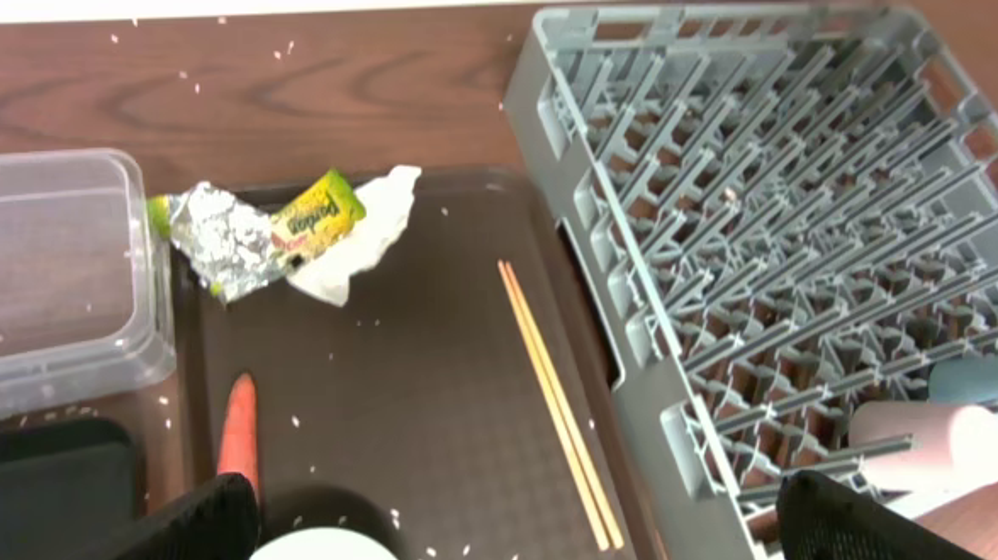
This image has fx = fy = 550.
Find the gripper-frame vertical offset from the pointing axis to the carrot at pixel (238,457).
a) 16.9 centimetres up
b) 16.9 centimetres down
b
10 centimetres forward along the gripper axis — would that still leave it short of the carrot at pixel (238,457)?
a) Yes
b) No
a
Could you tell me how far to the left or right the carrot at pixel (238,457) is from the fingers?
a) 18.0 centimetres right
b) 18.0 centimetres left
b
